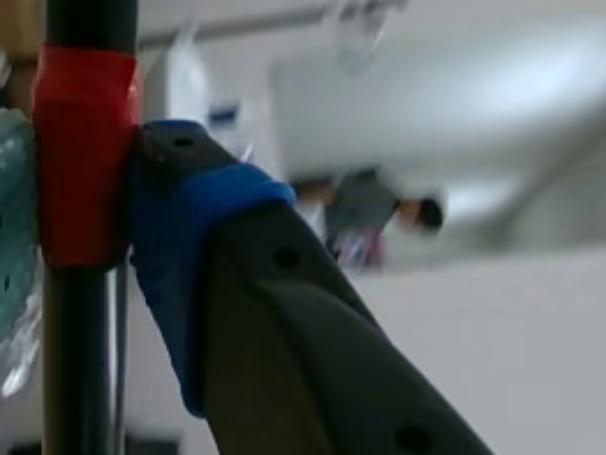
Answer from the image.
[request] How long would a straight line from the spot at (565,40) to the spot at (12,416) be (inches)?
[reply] About 70.1 in
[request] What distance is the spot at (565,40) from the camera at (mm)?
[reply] About 2588 mm
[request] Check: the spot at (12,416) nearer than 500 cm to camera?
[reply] Yep
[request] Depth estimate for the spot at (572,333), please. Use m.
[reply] About 2.468 m
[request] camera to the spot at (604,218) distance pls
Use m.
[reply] About 2.564 m
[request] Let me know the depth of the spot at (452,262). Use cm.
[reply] About 249.9 cm
